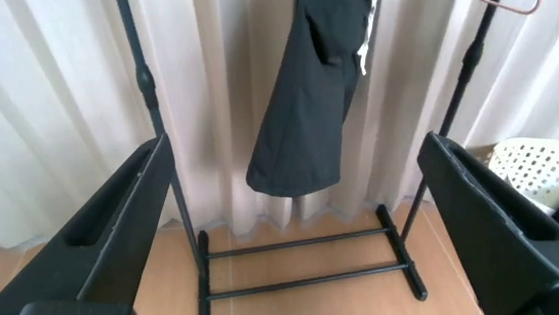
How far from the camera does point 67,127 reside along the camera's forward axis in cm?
100.1

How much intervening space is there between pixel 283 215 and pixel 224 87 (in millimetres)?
627

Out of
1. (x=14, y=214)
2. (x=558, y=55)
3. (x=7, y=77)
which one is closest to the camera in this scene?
(x=7, y=77)

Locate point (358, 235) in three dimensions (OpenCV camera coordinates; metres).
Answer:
(0.324, 0.322, 1.377)

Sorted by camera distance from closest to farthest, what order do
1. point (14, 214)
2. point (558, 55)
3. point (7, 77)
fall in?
1. point (7, 77)
2. point (558, 55)
3. point (14, 214)

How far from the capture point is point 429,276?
125.1cm

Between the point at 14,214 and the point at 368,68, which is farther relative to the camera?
the point at 14,214

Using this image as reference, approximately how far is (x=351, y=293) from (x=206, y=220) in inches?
24.96

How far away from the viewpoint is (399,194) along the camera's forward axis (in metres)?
1.363

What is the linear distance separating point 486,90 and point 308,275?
88.5 cm

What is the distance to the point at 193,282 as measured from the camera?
125.0cm

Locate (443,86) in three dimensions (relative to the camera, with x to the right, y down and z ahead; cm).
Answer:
(55.4, -23.9, 113.1)

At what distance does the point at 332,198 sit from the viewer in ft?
4.693

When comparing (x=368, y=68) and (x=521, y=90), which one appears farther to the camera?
(x=521, y=90)

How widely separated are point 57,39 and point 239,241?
0.940 meters

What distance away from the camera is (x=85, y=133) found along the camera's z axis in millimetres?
1005

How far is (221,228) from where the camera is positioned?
1.432m

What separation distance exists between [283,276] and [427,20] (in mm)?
978

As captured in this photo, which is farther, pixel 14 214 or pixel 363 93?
pixel 14 214

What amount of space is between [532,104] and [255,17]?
105.3 centimetres

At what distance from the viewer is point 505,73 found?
106.8 centimetres

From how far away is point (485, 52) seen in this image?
1.008 m

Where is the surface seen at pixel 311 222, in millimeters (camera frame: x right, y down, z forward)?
(135, 278, 1437)
